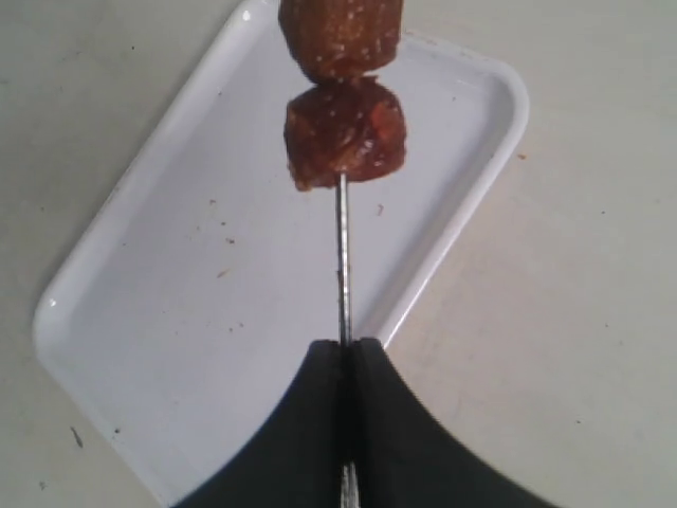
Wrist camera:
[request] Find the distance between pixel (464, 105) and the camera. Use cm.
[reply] 25.8 cm.
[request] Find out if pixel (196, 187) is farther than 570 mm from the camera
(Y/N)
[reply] N.
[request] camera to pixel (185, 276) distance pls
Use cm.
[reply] 29.1 cm.
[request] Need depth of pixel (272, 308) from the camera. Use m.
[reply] 0.266 m.
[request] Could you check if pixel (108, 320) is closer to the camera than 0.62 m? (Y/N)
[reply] Y.
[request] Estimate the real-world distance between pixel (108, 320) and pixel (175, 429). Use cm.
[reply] 7.8 cm.
